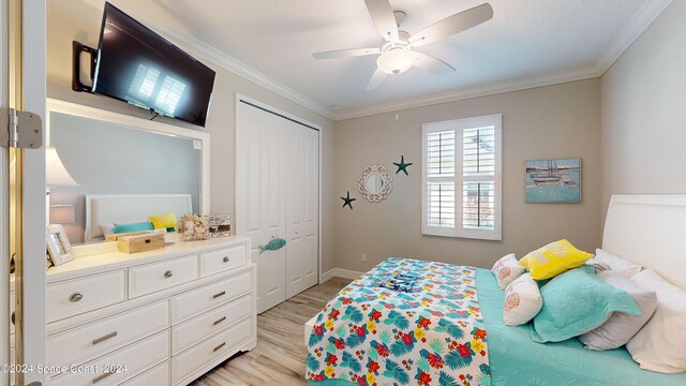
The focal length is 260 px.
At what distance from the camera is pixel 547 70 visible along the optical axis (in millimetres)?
2695

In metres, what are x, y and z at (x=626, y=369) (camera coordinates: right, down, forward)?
(1.24, 0.77, 1.15)

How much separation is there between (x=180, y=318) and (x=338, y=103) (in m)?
3.04

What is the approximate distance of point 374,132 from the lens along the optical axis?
387 cm

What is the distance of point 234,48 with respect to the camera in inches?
92.7

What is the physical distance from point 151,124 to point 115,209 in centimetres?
65

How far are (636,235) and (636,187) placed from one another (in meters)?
0.44

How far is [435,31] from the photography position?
5.45 ft

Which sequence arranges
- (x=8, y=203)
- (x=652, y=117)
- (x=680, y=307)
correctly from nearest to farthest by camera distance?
(x=8, y=203), (x=680, y=307), (x=652, y=117)

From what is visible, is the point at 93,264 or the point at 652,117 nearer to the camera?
the point at 93,264

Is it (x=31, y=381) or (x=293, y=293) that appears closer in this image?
(x=31, y=381)

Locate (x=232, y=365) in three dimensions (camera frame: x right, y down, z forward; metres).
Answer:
(-0.86, 1.33, 2.04)

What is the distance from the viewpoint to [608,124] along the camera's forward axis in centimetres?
250

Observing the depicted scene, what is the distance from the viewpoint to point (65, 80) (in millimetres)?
1573

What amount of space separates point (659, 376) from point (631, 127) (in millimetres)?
1907

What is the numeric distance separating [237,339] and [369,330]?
115cm

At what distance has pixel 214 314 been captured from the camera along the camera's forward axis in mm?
1922

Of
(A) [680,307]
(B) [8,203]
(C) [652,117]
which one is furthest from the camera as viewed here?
(C) [652,117]

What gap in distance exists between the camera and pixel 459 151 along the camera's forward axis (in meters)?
3.29

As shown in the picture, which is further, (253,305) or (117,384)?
(253,305)

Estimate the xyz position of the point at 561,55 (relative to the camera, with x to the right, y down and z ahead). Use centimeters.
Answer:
(200, -127, 242)

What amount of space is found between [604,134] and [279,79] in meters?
3.38

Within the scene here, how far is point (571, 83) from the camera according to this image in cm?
275
